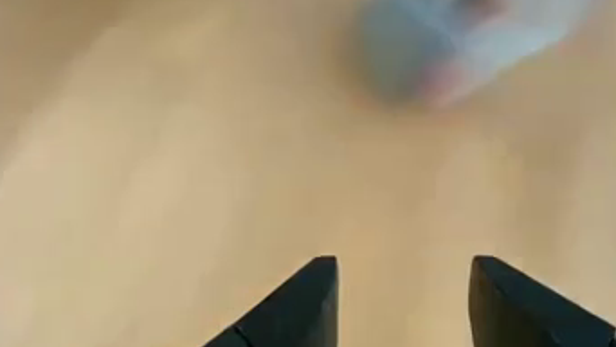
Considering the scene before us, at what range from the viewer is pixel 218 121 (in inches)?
11.75

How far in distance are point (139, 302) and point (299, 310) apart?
18.4 cm

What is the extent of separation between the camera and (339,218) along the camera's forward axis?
0.299m

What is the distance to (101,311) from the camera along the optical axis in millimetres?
241

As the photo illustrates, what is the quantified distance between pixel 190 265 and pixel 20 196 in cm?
7.4

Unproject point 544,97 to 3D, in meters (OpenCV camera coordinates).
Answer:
(0.166, -0.053, 0.397)

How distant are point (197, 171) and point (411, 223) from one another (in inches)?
4.61

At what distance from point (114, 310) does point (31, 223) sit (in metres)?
0.049

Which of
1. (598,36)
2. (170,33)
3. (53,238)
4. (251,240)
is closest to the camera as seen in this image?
(53,238)

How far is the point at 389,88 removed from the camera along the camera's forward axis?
330 millimetres

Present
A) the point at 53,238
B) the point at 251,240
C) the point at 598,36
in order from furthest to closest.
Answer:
1. the point at 598,36
2. the point at 251,240
3. the point at 53,238

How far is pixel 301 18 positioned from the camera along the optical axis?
1.137ft

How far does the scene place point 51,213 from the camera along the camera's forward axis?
0.824 feet

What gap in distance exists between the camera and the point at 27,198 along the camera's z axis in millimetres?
250

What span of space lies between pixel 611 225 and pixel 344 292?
8.11 inches

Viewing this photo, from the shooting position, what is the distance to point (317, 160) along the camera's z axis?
0.310 metres

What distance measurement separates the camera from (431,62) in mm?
297

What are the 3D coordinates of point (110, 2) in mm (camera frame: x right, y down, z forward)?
(-99, -86, 304)

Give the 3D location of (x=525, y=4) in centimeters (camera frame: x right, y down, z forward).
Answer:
(12.3, -9.6, 32.2)

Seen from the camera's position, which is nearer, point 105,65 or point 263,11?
point 105,65

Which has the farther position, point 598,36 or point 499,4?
point 598,36

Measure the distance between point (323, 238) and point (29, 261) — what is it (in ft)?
0.424

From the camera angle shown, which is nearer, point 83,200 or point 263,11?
point 83,200
